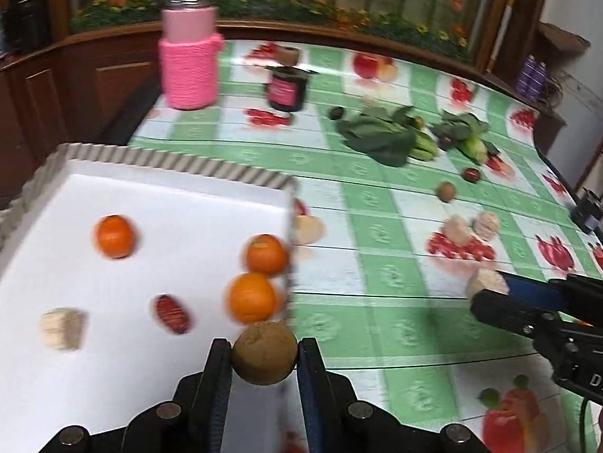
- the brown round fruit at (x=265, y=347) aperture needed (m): 0.02
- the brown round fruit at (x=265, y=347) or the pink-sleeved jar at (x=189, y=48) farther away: pink-sleeved jar
